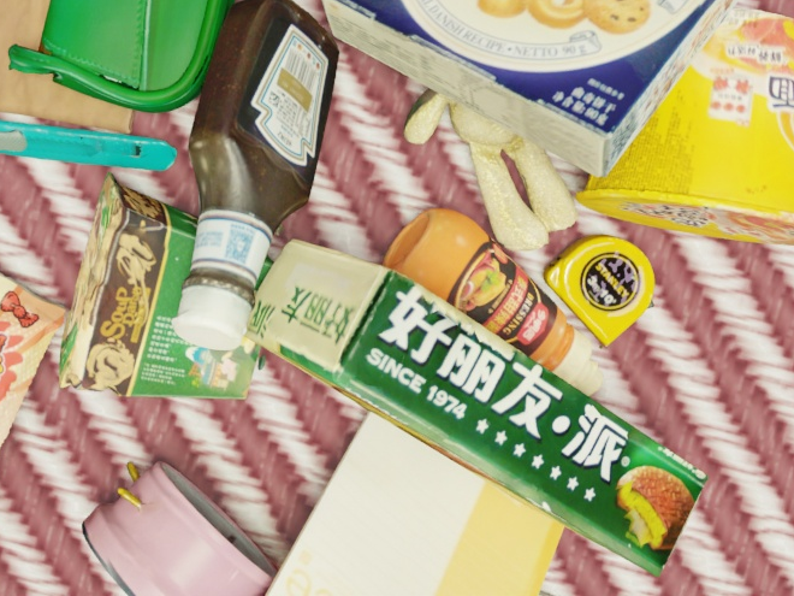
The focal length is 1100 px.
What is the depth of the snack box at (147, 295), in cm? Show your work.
Edges: (110, 173), (110, 391)
Actual span ≈ 12.7 cm
Span in pixels = 391 − 173 = 218 px
Distance = focal length × actual span ÷ span in pixels = 1100 × 12.7 ÷ 218 = 64.1 cm
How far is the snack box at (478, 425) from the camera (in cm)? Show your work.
Edges: (260, 282), (680, 530)
Actual span ≈ 26.0 cm
Span in pixels = √((680 − 260)² + (530 − 282)²) = 488 px
Distance = focal length × actual span ÷ span in pixels = 1100 × 26.0 ÷ 488 = 58.6 cm
